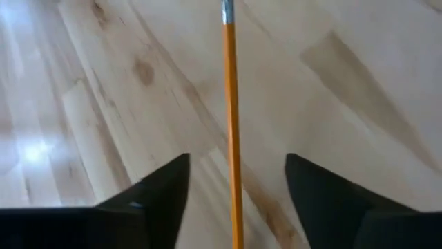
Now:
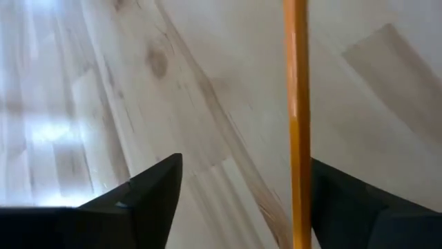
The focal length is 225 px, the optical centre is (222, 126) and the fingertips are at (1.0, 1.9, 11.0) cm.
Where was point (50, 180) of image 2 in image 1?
[48, 188]
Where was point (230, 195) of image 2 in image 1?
[218, 181]
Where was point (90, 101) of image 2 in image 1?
[82, 111]
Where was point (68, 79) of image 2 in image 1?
[58, 91]
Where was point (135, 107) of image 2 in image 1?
[127, 113]
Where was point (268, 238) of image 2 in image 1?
[259, 220]
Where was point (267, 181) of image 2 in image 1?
[249, 165]
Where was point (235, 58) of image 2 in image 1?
[213, 64]
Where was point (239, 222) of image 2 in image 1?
[229, 203]
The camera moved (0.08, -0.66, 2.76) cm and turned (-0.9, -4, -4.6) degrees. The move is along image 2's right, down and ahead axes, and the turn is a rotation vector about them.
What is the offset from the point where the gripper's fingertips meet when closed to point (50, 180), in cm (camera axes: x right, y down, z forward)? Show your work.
Match in image 1: (48, 188)
Lens distortion: small
Without the rotation = (48, 188) rotated by (0.9, 4, 4.6) degrees = (68, 168)
Shift in x = 68 - 50 = 18 px
Pixels from centre = 68 - 222 = -154 px
Depth = (focal length × move right - pixels from centre × move ahead) / shift = (225 × 0.08 - (-154) × 2.76) / 18 = (18 - (-425.04)) / 18 = 443.04 / 18 = 24.6 cm
Right of the camera ≈ -19.2 cm
Down from the camera ≈ 6.0 cm
Offset = (right, down, depth) - fingertips = (-19.2, 6.0, 24.6) - (1.0, 1.9, 11.0) = (-20.2, 4.1, 13.6) cm
Is that point where the fingertips would close? no
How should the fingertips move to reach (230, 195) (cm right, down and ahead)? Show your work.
Match in image 1: (218, 181)
Lens distortion: small
Without the rotation = (218, 181) rotated by (0.9, 4, 4.6) degrees = (229, 177)
Shift in y = 177 - 195 = -18 px
Pixels from centre = 177 - 126 = 51 px
Depth = (focal length × move down - pixels from centre × move ahead) / shift = (225 × (-0.66) - 51 × 2.76) / (-18) = (-148.5 - 140.76) / (-18) = -289.26 / (-18) = 16.1 cm
Right of the camera = (x - centre x) × depth / focal length = (230 - 222) × 16.1 / 225 = 0.6 cm
Down from the camera = (y - centre y) × depth / focal length = (195 - 126) × 16.1 / 225 = 4.9 cm
Offset = (right, down, depth) - fingertips = (0.6, 4.9, 16.1) - (1.0, 1.9, 11.0) = (-0.4, 3.0, 5.1) cm
Is that point where the fingertips would close? no
